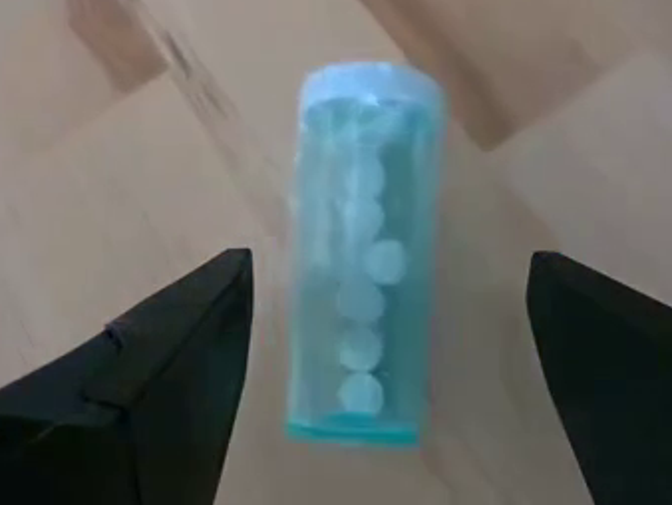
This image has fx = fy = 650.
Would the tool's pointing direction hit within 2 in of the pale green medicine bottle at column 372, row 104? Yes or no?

yes

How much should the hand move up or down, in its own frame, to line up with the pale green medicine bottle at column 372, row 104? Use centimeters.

2.7 cm up

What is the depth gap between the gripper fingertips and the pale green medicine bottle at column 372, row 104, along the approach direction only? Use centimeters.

1.5 cm

